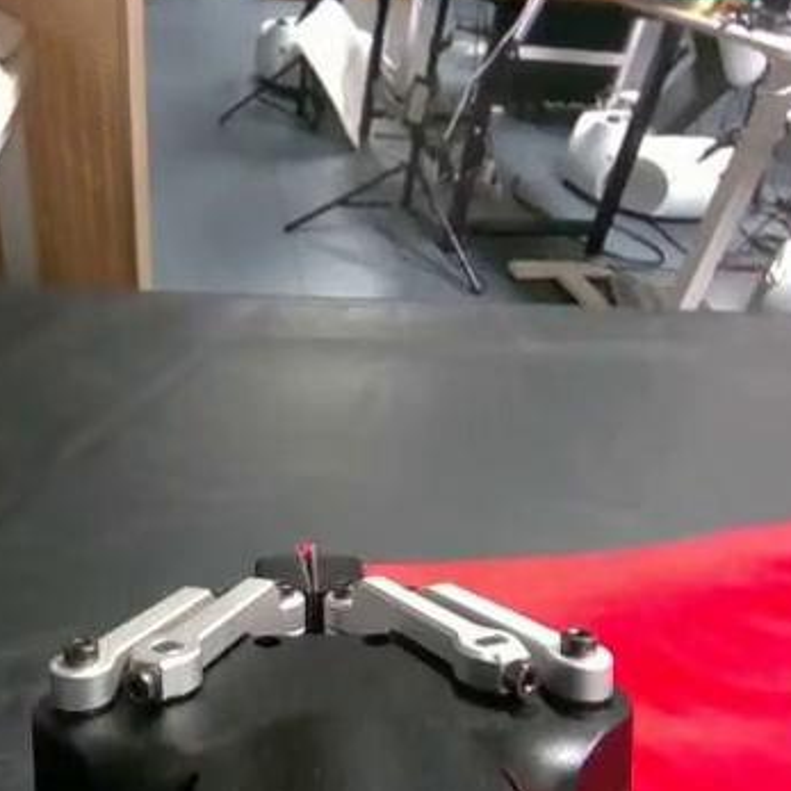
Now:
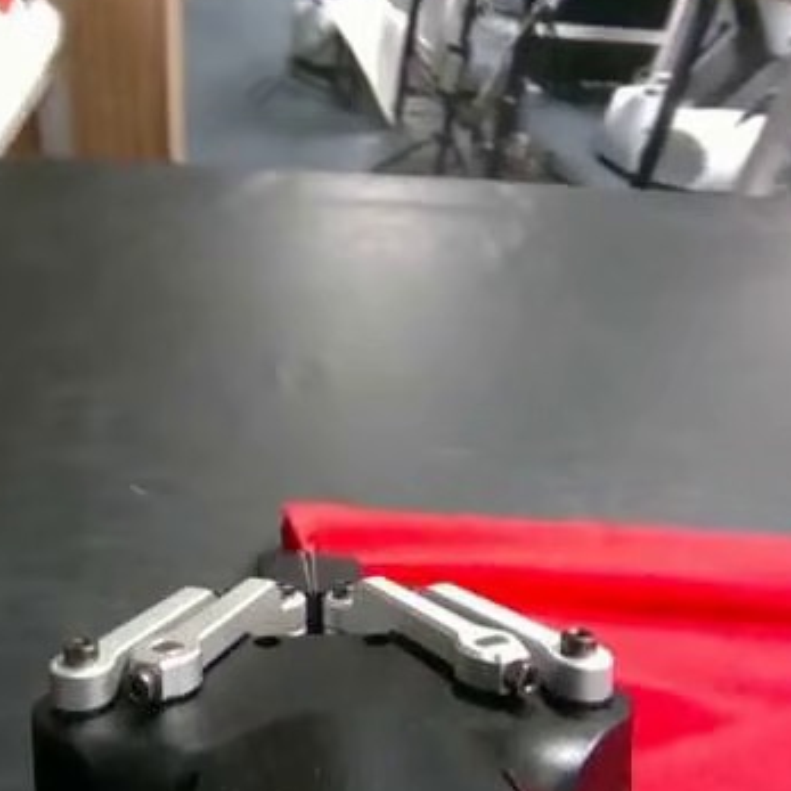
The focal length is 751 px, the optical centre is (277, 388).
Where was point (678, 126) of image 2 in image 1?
[642, 155]
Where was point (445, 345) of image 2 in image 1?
[448, 549]
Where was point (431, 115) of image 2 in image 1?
[398, 139]
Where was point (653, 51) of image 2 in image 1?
[613, 72]
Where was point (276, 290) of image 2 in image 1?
[258, 478]
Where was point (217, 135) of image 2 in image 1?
[181, 164]
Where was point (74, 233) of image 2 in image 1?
[28, 403]
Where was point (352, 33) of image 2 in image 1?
[316, 56]
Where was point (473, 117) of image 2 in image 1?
[440, 148]
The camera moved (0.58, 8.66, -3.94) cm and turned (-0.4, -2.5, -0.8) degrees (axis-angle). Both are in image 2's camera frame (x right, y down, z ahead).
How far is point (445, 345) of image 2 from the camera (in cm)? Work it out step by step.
Same point in image 1: (448, 549)
Lens distortion: small
Without the rotation = (448, 549) rotated by (0.4, 2.5, 0.8) degrees = (480, 548)
Shift in y = 548 - 345 = 203 px
Pixels from centre = 548 - 388 = 160 px
Depth = (focal length × move down - pixels from centre × move ahead) / shift = (751 × 8.66 - 160 × (-3.94)) / 203 = (6503.66 - (-630.4)) / 203 = 7134.06 / 203 = 35.1 cm
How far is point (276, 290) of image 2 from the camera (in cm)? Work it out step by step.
Same point in image 1: (258, 478)
Lens distortion: small
Without the rotation = (258, 478) rotated by (0.4, 2.5, 0.8) degrees = (290, 473)
Shift in y = 473 - 290 = 183 px
Pixels from centre = 473 - 388 = 85 px
Depth = (focal length × move down - pixels from centre × move ahead) / shift = (751 × 8.66 - 85 × (-3.94)) / 183 = (6503.66 - (-334.9)) / 183 = 6838.56 / 183 = 37.4 cm
